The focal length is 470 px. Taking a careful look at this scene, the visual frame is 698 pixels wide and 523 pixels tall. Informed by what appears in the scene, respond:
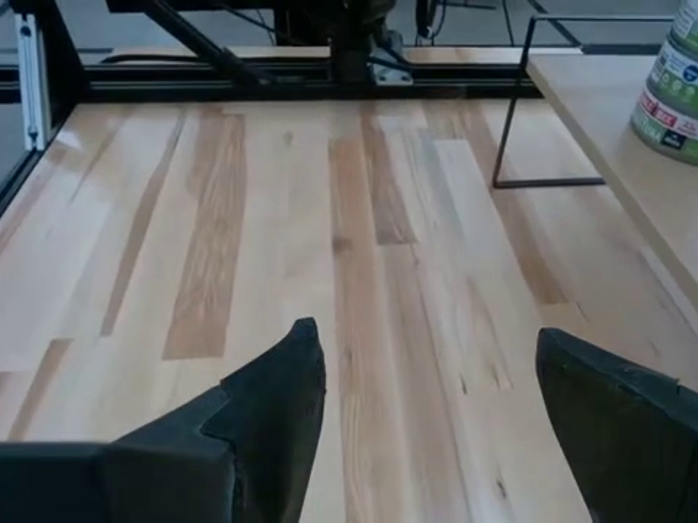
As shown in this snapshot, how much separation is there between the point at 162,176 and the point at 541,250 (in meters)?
0.414

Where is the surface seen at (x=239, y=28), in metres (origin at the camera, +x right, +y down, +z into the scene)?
(-0.190, -0.409, 0.846)

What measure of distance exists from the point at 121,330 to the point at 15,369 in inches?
2.91

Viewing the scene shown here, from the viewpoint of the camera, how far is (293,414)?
0.083m

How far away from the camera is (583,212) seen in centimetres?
49.0

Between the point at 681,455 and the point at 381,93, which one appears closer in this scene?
the point at 681,455

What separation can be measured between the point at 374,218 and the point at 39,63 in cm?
44.1

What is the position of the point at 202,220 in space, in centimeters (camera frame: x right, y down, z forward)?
(-14.5, -4.1, 48.7)

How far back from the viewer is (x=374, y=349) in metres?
0.376

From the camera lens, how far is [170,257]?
450 mm

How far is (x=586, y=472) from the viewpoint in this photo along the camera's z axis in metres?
0.082

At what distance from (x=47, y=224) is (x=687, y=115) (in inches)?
21.79

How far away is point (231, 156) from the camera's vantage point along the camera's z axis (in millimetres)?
566

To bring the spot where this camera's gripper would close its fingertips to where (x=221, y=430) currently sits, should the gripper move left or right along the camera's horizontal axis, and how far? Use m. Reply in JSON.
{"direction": "left", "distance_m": 0.037}

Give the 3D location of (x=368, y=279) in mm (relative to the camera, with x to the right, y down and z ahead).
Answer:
(19, 17, 427)

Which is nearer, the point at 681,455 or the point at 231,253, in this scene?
the point at 681,455

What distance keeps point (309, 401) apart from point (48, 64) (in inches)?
26.72

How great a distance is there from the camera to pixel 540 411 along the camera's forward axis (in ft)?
1.093

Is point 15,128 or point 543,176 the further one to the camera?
point 15,128

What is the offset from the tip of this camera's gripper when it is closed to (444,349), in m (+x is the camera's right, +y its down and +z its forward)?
(0.056, 0.051, 0.266)

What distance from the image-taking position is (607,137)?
32.2cm

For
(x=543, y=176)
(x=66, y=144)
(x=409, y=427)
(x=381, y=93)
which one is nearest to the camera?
(x=409, y=427)

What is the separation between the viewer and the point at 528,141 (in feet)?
1.937

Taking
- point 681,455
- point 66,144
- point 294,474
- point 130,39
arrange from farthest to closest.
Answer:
1. point 130,39
2. point 66,144
3. point 294,474
4. point 681,455

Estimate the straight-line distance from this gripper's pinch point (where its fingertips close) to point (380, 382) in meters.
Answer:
0.258

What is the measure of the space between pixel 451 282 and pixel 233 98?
1.373 feet

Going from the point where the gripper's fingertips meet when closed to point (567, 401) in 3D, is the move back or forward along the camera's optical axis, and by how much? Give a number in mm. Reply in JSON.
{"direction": "back", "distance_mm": 19}
